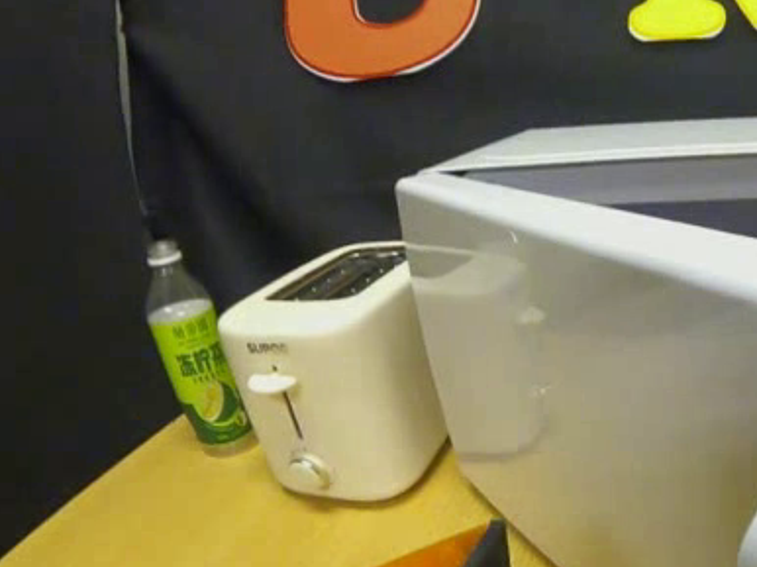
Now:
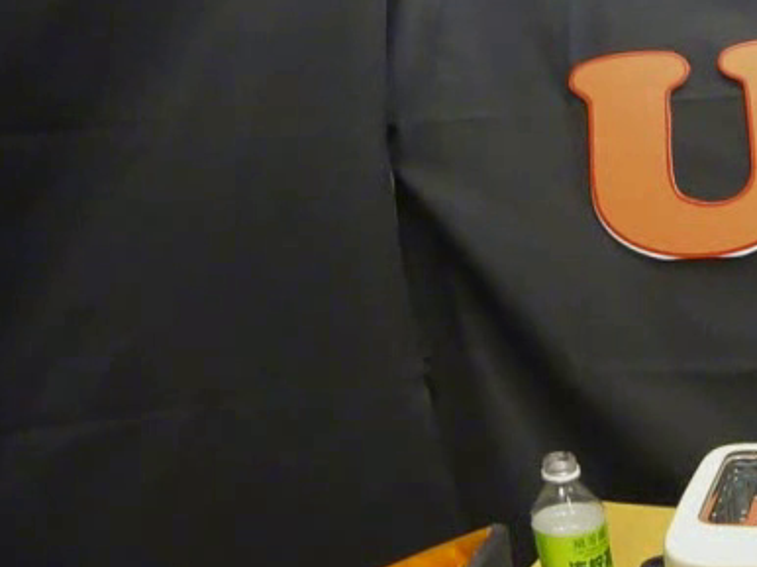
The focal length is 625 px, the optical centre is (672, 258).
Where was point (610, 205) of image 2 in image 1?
[299, 36]
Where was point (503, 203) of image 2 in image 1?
[213, 53]
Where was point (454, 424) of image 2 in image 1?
hidden
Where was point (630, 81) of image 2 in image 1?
out of view
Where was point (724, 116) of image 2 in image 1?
out of view
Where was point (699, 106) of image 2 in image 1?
out of view
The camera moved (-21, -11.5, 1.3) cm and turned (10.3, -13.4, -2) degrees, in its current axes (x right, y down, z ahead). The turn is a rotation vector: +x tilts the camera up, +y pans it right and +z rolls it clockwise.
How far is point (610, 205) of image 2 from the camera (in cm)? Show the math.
In image 1: (299, 36)
Lens distortion: too large to triangulate
Estimated depth: about 74.7 cm
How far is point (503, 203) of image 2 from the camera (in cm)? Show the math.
In image 1: (213, 53)
Lens distortion: too large to triangulate
Estimated depth: about 76.0 cm
